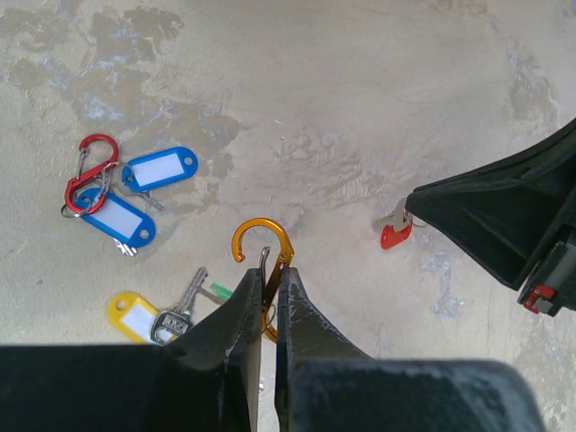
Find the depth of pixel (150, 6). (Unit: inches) 11 in
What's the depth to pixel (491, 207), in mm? 204 mm
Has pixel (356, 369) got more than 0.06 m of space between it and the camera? nope
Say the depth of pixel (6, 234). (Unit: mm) 219 mm
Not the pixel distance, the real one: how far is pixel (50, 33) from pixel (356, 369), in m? 0.29 m
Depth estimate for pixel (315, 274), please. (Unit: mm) 290 mm
